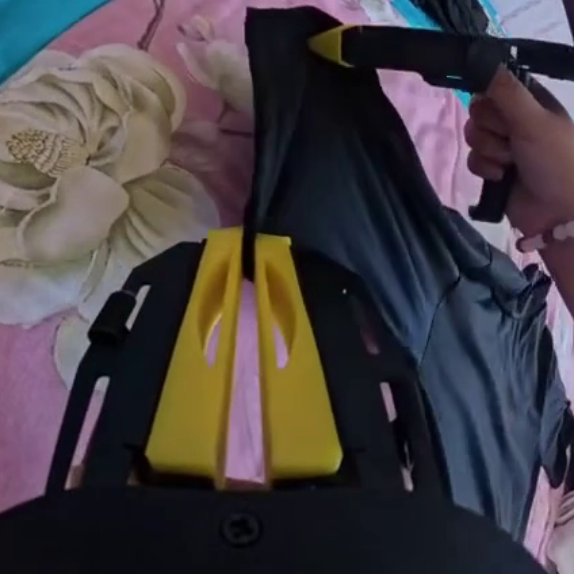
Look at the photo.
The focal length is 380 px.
Q1. From the camera, how far is the point at (23,102)?
A1. about 16.6 centimeters

Q2. Estimate how far from the lens the point at (137,3) is.
A2. about 22.0 centimeters

Q3. How far does the point at (465,456) lie from the point of view of this shot?
A3. about 42.9 centimeters

Q4. Find which of the point at (130,215) and the point at (559,401) lies farther from the camera.
A4. the point at (559,401)

